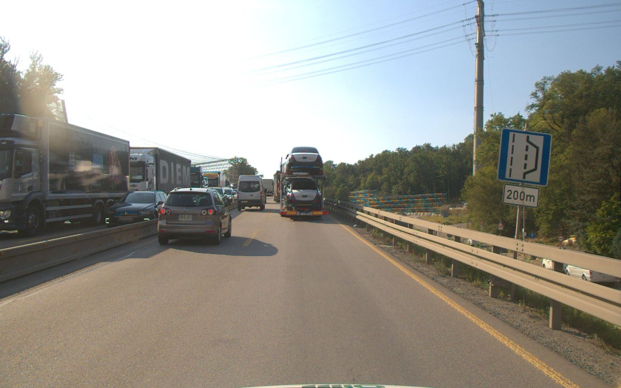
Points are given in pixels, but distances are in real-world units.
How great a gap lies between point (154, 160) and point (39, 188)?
15.0 metres

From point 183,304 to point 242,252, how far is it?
6.01 metres

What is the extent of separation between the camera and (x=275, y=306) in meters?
7.03

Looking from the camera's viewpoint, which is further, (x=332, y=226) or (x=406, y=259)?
(x=332, y=226)

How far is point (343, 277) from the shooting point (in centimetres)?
955

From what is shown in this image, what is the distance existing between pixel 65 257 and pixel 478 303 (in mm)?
8215

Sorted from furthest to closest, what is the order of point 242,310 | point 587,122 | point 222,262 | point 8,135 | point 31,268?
1. point 587,122
2. point 8,135
3. point 222,262
4. point 31,268
5. point 242,310

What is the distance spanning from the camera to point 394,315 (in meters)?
6.67

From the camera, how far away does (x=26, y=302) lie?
724 centimetres

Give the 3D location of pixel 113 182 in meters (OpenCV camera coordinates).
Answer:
(-9.23, -0.35, 23.82)

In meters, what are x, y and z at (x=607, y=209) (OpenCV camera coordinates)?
(22.87, 1.38, 40.86)

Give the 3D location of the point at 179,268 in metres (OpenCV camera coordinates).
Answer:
(-2.70, 1.47, 10.40)

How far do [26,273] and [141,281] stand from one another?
2067 millimetres

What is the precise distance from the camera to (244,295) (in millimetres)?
7879

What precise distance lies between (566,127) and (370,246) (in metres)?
74.2

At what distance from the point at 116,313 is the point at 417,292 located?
4.44 meters

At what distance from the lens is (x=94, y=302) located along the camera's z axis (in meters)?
7.23

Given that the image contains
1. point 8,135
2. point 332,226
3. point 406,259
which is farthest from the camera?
point 332,226

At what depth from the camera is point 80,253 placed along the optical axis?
11.5 m

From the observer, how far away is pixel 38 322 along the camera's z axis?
241 inches

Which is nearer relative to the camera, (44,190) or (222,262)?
(222,262)

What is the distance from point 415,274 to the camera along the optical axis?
10.2 metres

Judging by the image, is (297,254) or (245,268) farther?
(297,254)
